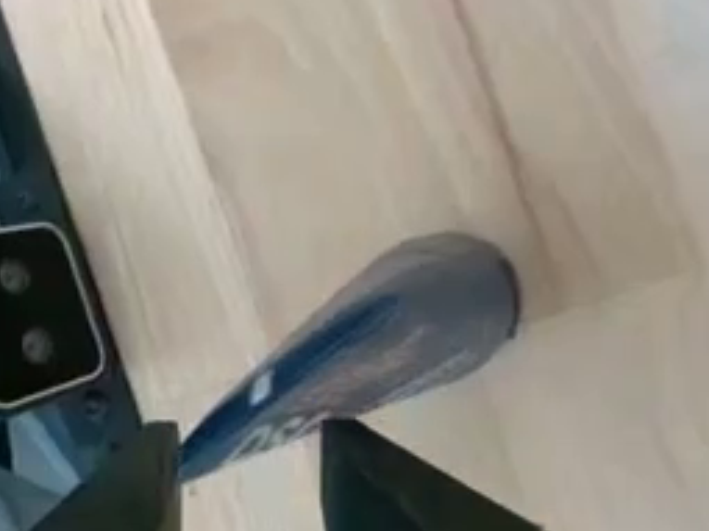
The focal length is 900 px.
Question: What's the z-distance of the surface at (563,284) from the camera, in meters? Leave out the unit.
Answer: 0.198

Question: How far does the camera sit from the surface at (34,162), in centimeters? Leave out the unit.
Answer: 23.9

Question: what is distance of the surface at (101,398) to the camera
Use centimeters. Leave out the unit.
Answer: 23.8

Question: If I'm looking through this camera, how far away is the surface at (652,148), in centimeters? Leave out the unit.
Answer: 18.9

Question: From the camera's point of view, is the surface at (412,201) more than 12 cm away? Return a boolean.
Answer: true

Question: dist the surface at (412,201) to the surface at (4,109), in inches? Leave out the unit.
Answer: 4.7

